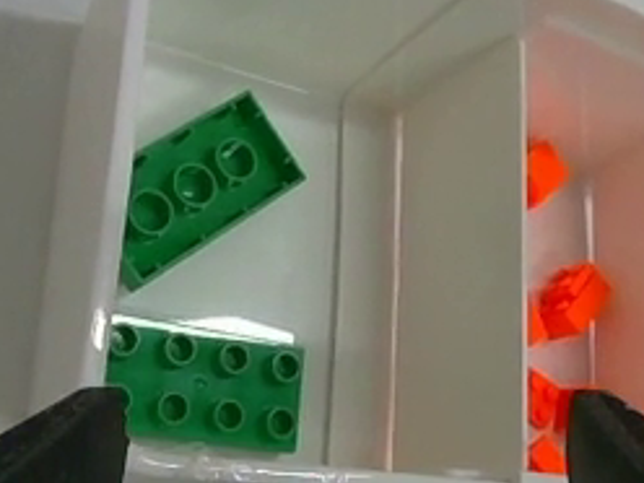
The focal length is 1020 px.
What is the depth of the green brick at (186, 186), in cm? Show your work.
Real span: about 3.1 cm
Edge pixels: (158, 141), (217, 235)
Apparent span = sqrt((217 - 158)^2 + (235 - 141)^2) = 111 px
Distance from the camera = focal length * real span / apparent span = 1020 * 3.1 / 111 = 28.5 cm
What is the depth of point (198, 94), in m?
0.305
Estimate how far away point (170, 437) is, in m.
0.270
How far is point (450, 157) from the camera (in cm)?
31.0
